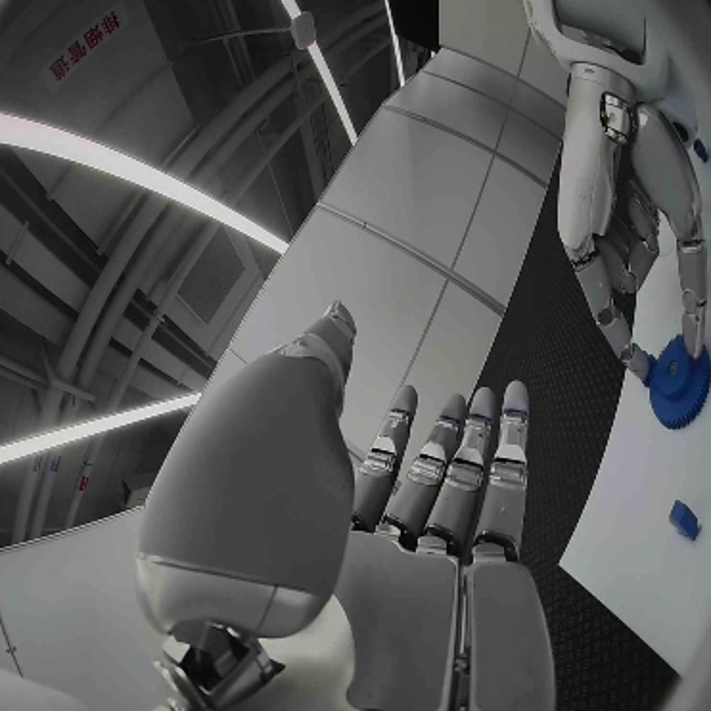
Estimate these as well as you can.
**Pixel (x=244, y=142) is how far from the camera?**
Around 7.6 feet

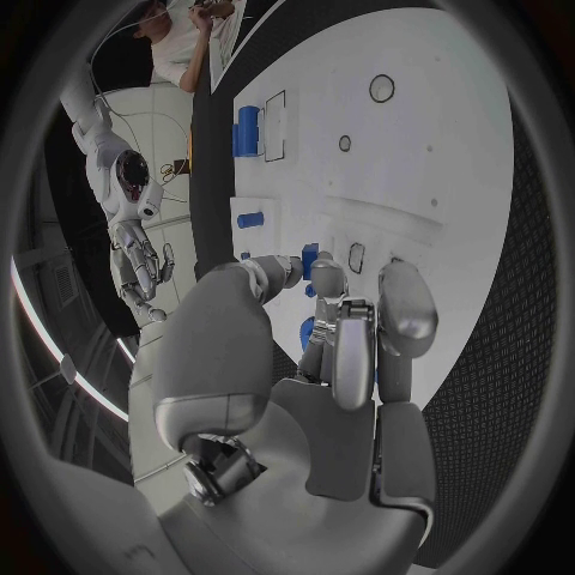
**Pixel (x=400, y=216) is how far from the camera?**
Around 0.3 feet

